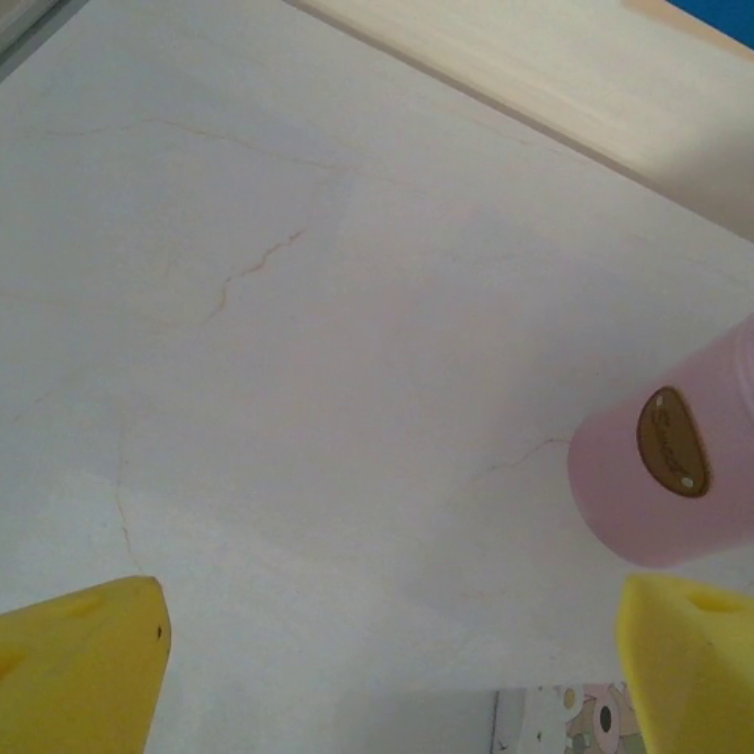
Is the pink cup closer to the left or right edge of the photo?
right

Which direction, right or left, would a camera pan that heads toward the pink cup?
right

